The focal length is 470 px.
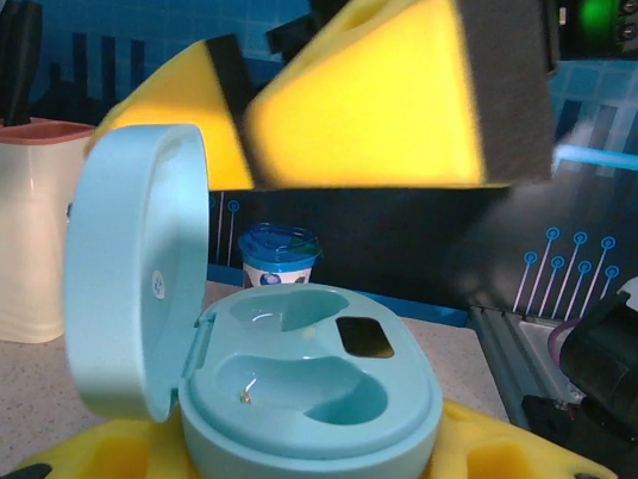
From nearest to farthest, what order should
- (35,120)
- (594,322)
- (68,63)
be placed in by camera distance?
(594,322)
(35,120)
(68,63)

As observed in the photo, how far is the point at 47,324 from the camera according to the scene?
446 mm

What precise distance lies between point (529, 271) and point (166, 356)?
667 millimetres

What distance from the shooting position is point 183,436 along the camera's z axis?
6.6 cm

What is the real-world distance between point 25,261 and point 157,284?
0.417 metres

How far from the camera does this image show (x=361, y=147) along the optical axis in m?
0.079

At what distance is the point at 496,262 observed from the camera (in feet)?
2.156

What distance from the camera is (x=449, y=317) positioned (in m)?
0.672

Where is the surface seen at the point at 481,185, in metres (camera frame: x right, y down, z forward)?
(0.029, -0.010, 0.084)

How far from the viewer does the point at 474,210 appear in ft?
2.098

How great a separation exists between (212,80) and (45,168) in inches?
11.92

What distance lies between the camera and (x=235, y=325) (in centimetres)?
7.7

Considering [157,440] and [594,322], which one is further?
[594,322]

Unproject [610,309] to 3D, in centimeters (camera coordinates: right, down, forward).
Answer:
(21.7, 5.2, 34.8)

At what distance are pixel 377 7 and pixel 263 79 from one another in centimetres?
56.9

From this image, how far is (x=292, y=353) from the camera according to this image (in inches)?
2.76

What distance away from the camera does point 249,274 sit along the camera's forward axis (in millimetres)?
495

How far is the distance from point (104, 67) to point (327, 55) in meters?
0.674

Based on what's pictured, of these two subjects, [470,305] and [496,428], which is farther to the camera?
[470,305]

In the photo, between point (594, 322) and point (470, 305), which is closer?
point (594, 322)

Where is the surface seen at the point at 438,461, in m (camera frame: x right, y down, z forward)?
(0.016, 0.030, 0.062)

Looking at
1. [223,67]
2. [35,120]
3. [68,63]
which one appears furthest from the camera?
[68,63]

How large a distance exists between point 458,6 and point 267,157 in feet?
0.128
